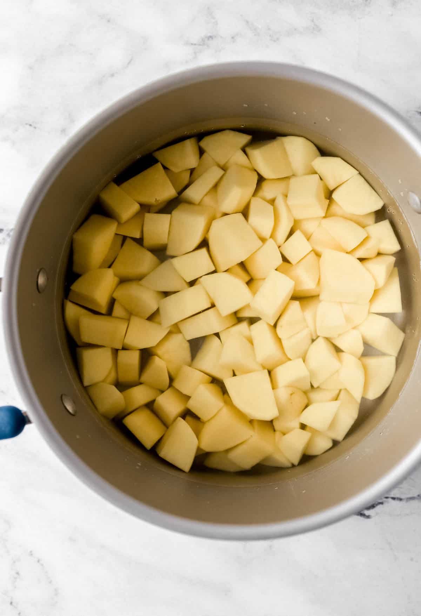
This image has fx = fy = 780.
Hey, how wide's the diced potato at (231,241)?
3.2 cm
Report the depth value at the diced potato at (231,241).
41.1 cm
